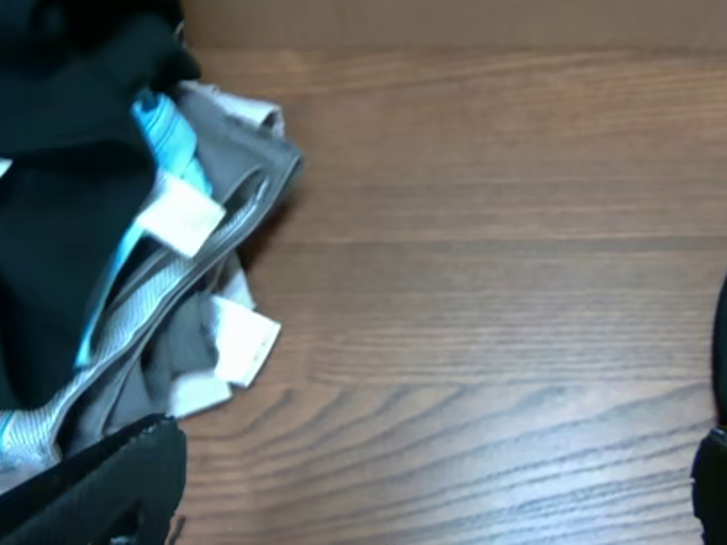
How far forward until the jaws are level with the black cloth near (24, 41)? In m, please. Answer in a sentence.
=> It's 0.145 meters.
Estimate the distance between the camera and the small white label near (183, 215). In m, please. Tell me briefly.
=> Looks like 0.255 meters.
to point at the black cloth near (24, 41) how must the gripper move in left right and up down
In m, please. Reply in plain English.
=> Needs 0.150 meters to the left and 0.046 meters up to point at the black cloth near (24, 41).
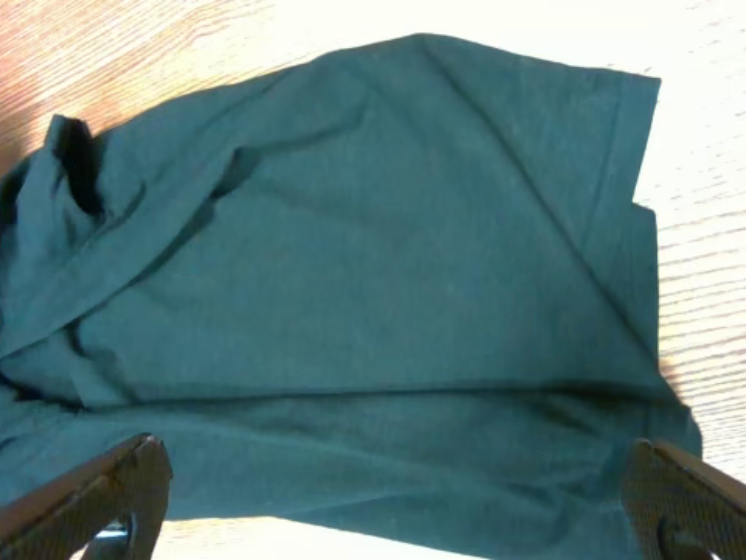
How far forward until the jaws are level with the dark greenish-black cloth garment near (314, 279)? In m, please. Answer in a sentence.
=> It's 0.229 meters.
